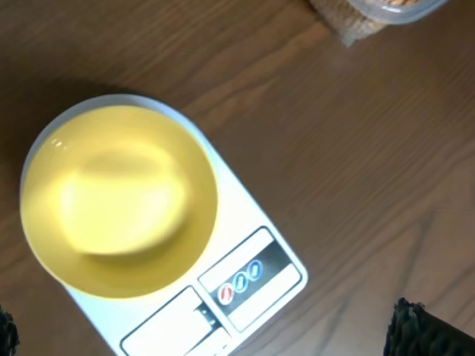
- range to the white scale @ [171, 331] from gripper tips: 8.4 inches
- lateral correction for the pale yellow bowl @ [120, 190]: Left
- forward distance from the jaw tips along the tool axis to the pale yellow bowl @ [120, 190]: 7.2 inches
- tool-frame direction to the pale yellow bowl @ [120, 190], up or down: Down
